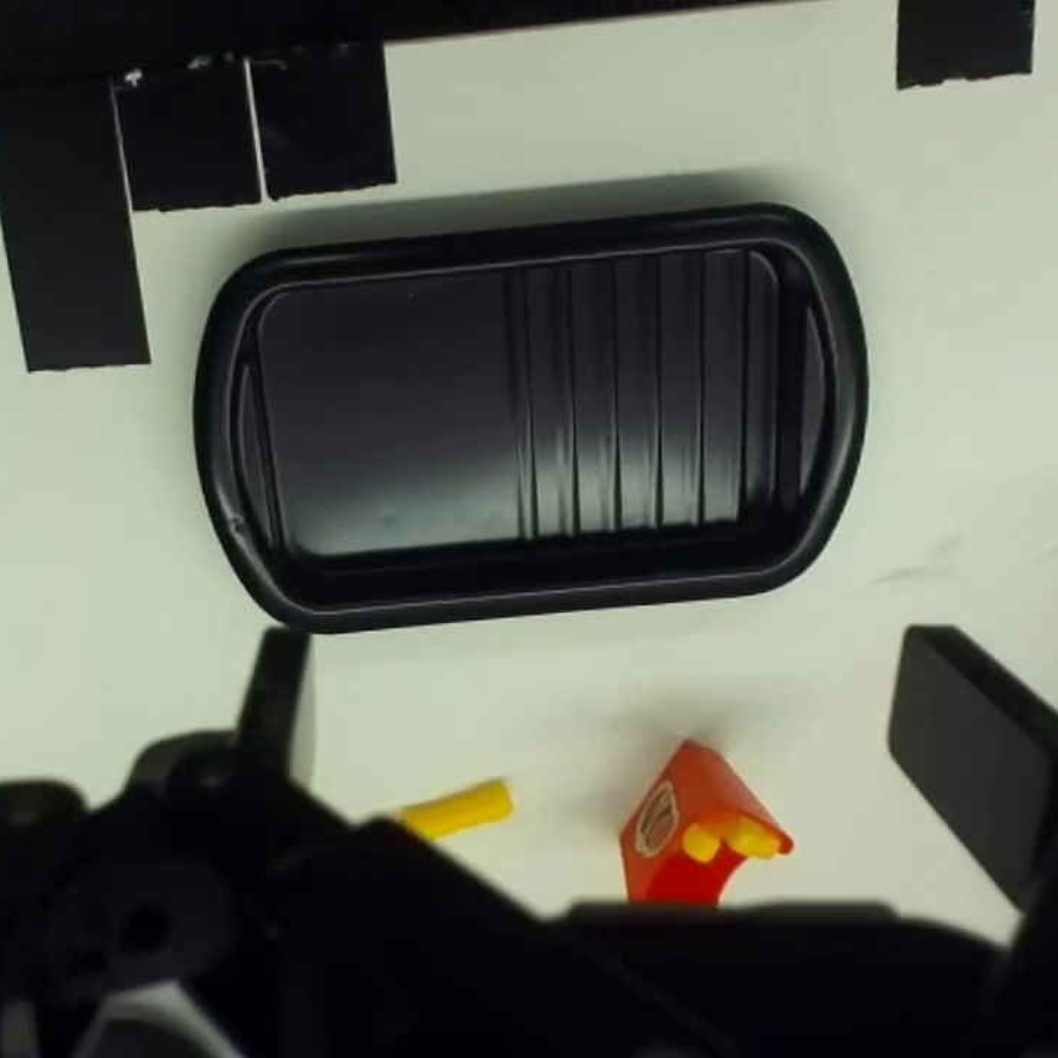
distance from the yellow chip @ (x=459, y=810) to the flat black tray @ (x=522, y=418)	18.7 centimeters
